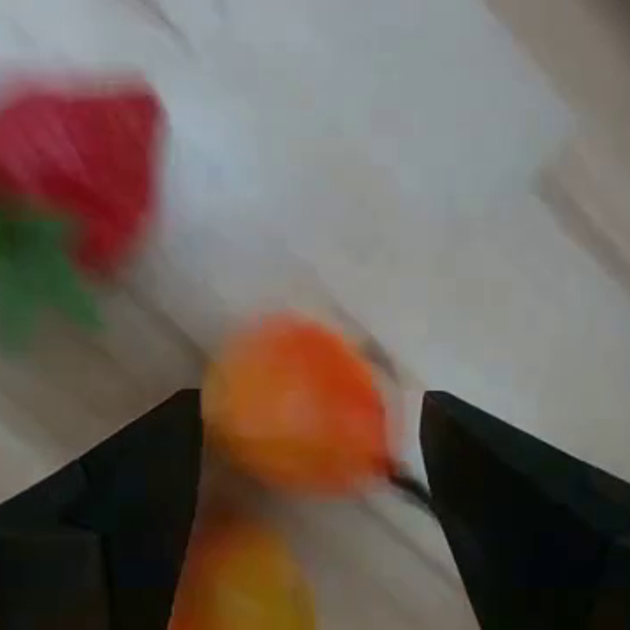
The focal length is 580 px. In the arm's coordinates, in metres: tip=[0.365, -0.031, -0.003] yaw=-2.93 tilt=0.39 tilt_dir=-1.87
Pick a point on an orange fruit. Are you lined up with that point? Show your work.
Orange fruit: at (294, 405)
Where the gripper would land: (316, 415)
Offset right in the picture ≈ -0.005 m
Offset up in the picture ≈ 0.003 m
Picture right, in the arm's axes = (cos(yaw), sin(yaw)) = (cos(-2.93), sin(-2.93)) = (-0.978, -0.210)
Picture up, in the arm's axes = (-sin(yaw), cos(yaw)) = (0.210, -0.978)
Move = offset right * picture right + offset up * picture up = -0.005 * (-0.978, -0.210) + 0.003 * (0.210, -0.978) = (0.006, -0.002) m
New position = tip + move = (0.365, -0.031) + (0.006, -0.002) = (0.371, -0.033) m
Distance to move = sqrt(0.006^2 + (-0.002)^2) = 0.006 m
Lined up (within 0.02 m)? 0.006 < 0.02, so yes
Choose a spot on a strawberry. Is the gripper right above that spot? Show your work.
Strawberry: at (74, 152)
Where the gripper would land: (316, 415)
Offset right in the picture ≈ -0.043 m
Offset up in the picture ≈ 0.047 m
Picture right, in the arm's axes = (cos(yaw), sin(yaw)) = (cos(-2.93), sin(-2.93)) = (-0.978, -0.210)
Picture up, in the arm's axes = (-sin(yaw), cos(yaw)) = (0.210, -0.978)
Move = offset right * picture right + offset up * picture up = -0.043 * (-0.978, -0.210) + 0.047 * (0.210, -0.978) = (0.052, -0.037) m
New position = tip + move = (0.365, -0.031) + (0.052, -0.037) = (0.417, -0.068) m
Distance to move = sqrt(0.052^2 + (-0.037)^2) = 0.064 m
Lined up (within 0.02 m)? 0.064 >= 0.02, so no
